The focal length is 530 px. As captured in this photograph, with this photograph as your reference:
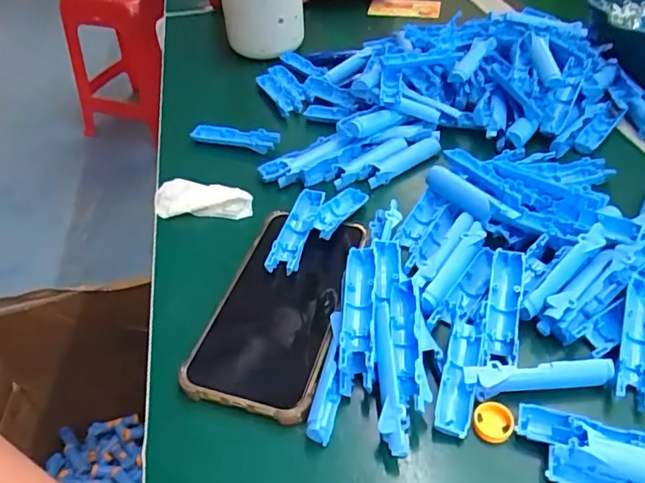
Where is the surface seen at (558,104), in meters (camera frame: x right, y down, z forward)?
(0.204, -0.119, 0.456)

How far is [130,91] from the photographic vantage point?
2.029 metres

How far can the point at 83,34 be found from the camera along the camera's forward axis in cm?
205.6

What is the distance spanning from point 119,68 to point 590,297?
2051mm

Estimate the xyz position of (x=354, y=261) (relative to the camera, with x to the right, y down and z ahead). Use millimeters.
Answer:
(20, 12, 319)

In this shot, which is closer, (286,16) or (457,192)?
(457,192)

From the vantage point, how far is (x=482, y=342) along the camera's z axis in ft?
0.958

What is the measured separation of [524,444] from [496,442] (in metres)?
0.014

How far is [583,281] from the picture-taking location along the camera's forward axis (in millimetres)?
312

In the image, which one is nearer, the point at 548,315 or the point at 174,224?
the point at 548,315

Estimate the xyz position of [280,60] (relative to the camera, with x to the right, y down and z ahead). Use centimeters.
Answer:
(-4.6, -19.8, 57.7)

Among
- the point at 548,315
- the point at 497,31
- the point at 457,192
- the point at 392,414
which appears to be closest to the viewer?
the point at 392,414

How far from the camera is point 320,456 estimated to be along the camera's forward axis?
26.6 cm

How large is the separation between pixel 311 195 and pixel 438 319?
0.131 meters

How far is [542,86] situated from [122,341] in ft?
2.117

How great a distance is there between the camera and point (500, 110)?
1.591 feet

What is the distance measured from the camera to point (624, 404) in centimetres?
28.0

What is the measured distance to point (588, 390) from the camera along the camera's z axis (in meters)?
0.284

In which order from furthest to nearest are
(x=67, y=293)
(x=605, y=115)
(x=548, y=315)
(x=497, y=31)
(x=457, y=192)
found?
(x=67, y=293) > (x=497, y=31) > (x=605, y=115) > (x=457, y=192) > (x=548, y=315)

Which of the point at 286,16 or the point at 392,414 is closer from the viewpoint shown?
the point at 392,414

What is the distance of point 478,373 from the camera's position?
273mm

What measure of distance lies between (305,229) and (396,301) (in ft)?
0.267

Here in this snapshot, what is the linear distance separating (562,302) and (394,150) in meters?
0.196
